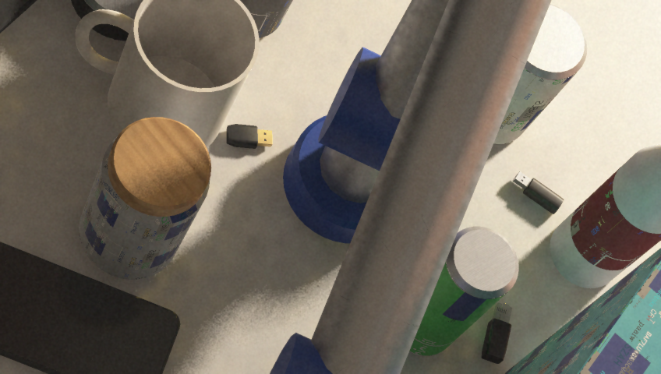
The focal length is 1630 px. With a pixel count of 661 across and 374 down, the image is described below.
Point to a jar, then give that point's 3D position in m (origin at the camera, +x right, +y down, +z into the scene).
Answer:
[145, 198], at (-0.121, 0.007, 1.062)

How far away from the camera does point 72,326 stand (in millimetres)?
1141

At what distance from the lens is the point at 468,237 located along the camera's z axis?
111.4cm

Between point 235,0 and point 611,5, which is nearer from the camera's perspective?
point 235,0

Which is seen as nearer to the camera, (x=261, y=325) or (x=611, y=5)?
(x=261, y=325)

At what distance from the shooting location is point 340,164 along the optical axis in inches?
46.59

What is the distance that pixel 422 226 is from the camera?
93.9 centimetres

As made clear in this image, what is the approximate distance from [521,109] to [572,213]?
91mm

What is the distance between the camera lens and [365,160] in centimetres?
114.2

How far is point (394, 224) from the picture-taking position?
940 mm

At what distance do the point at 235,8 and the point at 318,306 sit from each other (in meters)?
0.228

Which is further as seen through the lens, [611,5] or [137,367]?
[611,5]

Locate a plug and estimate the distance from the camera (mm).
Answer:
(539, 192), 1291 mm

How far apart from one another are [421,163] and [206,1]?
30.3 centimetres

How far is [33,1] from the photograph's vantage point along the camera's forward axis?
123.9cm

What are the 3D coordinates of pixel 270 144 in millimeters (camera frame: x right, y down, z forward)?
(-46, -32, 1246)

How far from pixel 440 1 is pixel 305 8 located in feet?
0.900

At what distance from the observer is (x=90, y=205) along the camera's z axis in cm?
112.8

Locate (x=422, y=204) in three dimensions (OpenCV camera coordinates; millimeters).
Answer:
(53, 10, 938)
